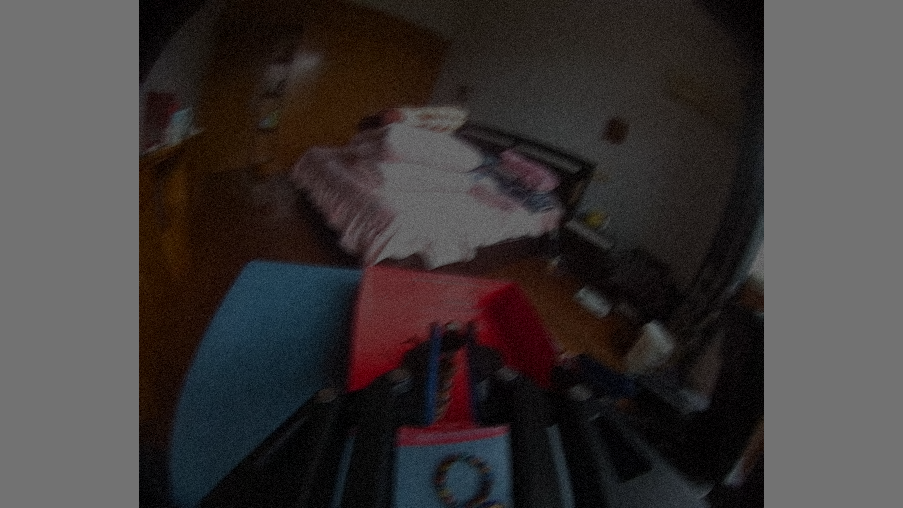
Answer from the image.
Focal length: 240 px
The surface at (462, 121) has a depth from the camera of 118.2cm.
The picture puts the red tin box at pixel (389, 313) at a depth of 35.9cm.
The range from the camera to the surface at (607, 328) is 143.0cm.
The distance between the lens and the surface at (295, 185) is 224.5cm.
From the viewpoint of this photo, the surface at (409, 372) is 7.7cm away.
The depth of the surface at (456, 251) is 116.7cm.
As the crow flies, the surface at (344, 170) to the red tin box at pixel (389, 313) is 116.0cm.
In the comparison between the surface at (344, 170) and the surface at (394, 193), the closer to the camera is the surface at (394, 193).
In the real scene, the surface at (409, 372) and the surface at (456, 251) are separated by 109.6cm, point to point.
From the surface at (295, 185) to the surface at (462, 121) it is 215.0cm.
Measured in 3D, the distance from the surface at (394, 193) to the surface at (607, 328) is 163.1cm.
